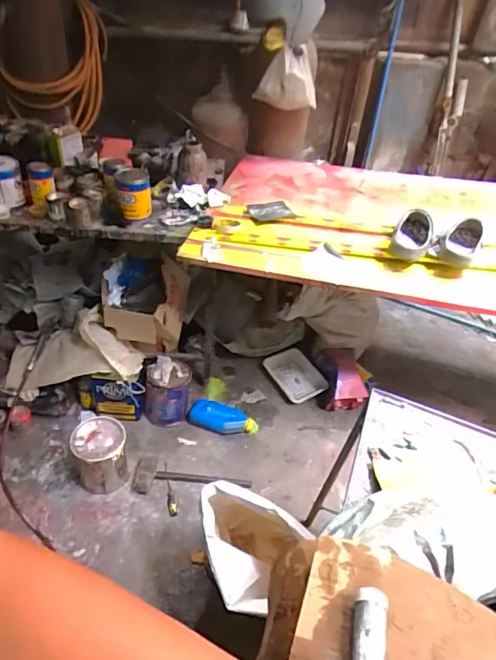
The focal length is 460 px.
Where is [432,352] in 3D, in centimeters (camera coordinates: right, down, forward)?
(93.4, 11.6, 231.0)

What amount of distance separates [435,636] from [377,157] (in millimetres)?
1930

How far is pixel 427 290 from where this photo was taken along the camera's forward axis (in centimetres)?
129.4

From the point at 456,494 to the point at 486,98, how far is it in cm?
171.3

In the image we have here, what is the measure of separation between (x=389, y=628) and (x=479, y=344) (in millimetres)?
2088

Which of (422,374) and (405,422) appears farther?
(422,374)

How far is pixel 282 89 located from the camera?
1.484 meters

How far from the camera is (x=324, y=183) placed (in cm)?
159.0

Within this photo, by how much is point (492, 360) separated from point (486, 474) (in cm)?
153.7

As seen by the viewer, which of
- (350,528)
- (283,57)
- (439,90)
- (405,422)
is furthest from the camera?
(439,90)

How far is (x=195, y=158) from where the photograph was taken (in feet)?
5.005

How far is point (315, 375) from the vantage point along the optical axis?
1954 millimetres

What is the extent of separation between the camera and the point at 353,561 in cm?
52.9

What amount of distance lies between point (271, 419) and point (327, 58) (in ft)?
4.516

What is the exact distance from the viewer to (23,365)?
1747 mm

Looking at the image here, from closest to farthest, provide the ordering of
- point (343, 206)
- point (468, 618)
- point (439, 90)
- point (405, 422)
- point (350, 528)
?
point (468, 618)
point (350, 528)
point (405, 422)
point (343, 206)
point (439, 90)

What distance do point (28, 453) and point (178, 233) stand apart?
0.972 m

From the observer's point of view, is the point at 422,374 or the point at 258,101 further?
the point at 422,374

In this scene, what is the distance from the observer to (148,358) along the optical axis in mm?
1772

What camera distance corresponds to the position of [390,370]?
220.5cm

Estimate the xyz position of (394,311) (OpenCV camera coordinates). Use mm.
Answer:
(743, -96, 2316)

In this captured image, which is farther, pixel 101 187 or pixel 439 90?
pixel 439 90

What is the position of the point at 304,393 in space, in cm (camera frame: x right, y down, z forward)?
(24.5, 27.3, 196.6)
